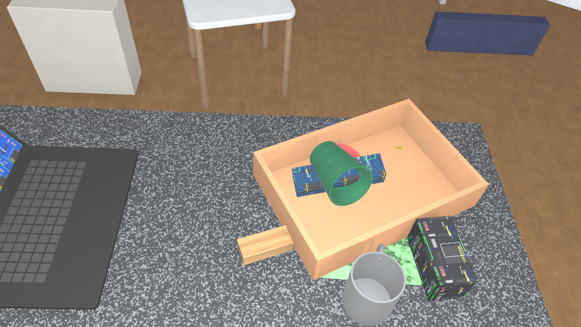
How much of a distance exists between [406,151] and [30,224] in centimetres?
76.9

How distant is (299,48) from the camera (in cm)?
249.3

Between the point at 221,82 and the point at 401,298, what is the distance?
1689 mm

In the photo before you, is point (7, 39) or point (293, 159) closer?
point (293, 159)

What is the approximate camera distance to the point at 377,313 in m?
0.746

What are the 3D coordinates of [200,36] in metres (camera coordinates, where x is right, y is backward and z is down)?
(-0.361, -1.865, -0.506)

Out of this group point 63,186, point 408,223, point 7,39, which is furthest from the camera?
point 7,39

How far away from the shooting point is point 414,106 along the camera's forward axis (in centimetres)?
102.6

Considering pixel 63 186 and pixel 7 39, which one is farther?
pixel 7 39

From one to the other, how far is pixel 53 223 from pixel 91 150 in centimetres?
18.1

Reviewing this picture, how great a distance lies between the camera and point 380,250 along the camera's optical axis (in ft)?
2.573

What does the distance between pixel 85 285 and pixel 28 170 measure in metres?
0.297

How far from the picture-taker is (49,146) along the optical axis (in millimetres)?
976

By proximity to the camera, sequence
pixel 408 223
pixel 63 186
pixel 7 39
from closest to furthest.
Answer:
pixel 408 223 < pixel 63 186 < pixel 7 39

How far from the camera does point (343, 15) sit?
271.5 centimetres

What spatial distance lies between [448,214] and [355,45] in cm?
178.7

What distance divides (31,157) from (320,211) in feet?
1.964

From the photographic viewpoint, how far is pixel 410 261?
2.853ft

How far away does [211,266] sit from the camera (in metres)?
0.840

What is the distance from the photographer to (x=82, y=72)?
2.091 metres

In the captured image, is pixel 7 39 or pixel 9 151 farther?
pixel 7 39

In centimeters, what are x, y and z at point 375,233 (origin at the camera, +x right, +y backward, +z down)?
(14.8, -81.5, 12.3)

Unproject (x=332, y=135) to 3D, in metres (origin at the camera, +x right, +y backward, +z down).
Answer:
(0.090, -0.985, -0.059)
